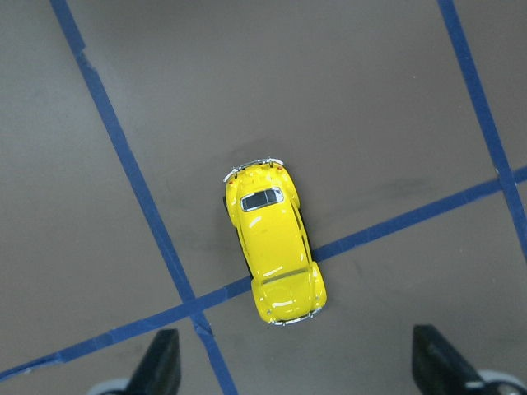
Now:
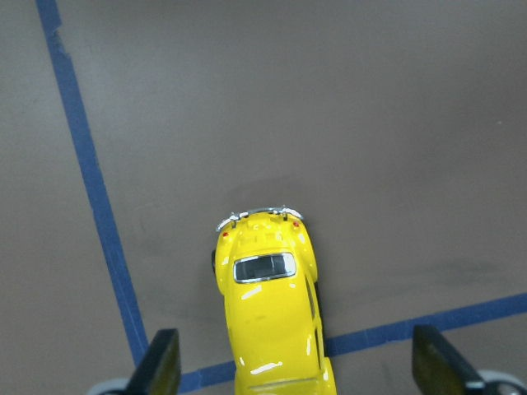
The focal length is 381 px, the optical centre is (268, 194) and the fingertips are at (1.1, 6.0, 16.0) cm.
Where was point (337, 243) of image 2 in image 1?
[310, 180]
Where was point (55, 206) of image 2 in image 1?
[101, 183]
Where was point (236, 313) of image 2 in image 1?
[247, 233]
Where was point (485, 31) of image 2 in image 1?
[395, 11]
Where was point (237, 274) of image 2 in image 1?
[244, 206]
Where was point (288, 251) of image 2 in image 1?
[276, 186]
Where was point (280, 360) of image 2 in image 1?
[281, 262]
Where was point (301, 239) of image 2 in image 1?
[285, 178]
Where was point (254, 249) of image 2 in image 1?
[253, 188]
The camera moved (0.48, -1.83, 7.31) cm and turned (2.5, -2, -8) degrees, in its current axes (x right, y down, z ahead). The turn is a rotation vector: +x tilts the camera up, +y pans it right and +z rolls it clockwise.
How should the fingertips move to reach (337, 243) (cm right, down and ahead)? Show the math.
Same point in image 1: (310, 180)
Lens distortion: small
With the camera's turn undone = (310, 180) rotated by (-2.5, 2, 8) degrees = (324, 203)
Shift in y = 203 − 243 = -40 px
Pixels from centre = 203 − 194 = 9 px
Depth = (focal length × move down − pixels from centre × move ahead) / shift = (381 × (-1.83) − 9 × 7.31) / (-40) = (-697.23 − 65.79) / (-40) = -763.02 / (-40) = 19.1 cm
Right of the camera = (x − centre x) × depth / focal length = (337 − 268) × 19.1 / 381 = 3.5 cm
Down from the camera = (y − centre y) × depth / focal length = (243 − 194) × 19.1 / 381 = 2.5 cm
Offset = (right, down, depth) − fingertips = (3.5, 2.5, 19.1) − (1.1, 6.0, 16.0) = (2.4, -3.5, 3.1) cm
If I closed now, would that point be between the fingertips? no
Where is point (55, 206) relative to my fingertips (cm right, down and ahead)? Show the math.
Same point in image 1: (101, 183)
Lens distortion: small
With the camera's turn undone = (101, 183) rotated by (-2.5, 2, 8) degrees = (119, 178)
Shift in x = 119 − 55 = 64 px
Pixels from centre = 119 − 268 = -149 px
Depth = (focal length × move right − pixels from centre × move ahead) / shift = (381 × 0.48 − (-149) × 7.31) / 64 = (182.88 − (-1089.19)) / 64 = 1272.07 / 64 = 19.9 cm
Right of the camera = (x − centre x) × depth / focal length = (55 − 268) × 19.9 / 381 = -11.1 cm
Down from the camera = (y − centre y) × depth / focal length = (206 − 194) × 19.9 / 381 = 0.6 cm
Offset = (right, down, depth) − fingertips = (-11.1, 0.6, 19.9) − (1.1, 6.0, 16.0) = (-12.2, -5.4, 3.9) cm
If I closed now, would that point be between the fingertips? no
